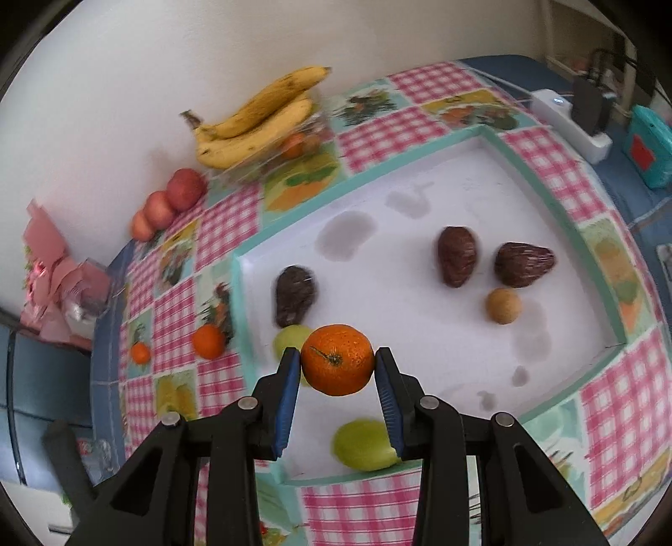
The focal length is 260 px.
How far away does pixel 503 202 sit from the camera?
18.6cm

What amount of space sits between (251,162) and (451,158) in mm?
239

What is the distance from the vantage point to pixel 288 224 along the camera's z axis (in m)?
0.25

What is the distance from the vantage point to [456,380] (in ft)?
0.54

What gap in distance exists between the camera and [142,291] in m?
0.40

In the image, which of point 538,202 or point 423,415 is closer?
point 423,415

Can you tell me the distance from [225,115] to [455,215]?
16.51 inches

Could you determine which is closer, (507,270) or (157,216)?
(507,270)

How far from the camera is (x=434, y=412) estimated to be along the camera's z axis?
7.0cm

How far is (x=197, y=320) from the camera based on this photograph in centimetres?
30.2

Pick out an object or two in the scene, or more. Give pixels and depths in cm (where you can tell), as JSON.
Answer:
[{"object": "tray", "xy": [546, 167]}, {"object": "orange", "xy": [337, 360], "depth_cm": 10.9}]

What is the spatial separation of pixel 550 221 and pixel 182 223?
1.762ft

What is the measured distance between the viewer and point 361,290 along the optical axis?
0.22 meters

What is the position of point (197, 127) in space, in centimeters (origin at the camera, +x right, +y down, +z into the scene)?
(-20.1, -23.6, 28.3)

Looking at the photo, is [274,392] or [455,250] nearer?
[274,392]

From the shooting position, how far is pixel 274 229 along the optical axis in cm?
25.2

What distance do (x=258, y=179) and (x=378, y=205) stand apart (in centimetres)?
20.4

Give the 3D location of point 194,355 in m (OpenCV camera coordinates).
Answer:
(-0.179, 0.085, 0.285)
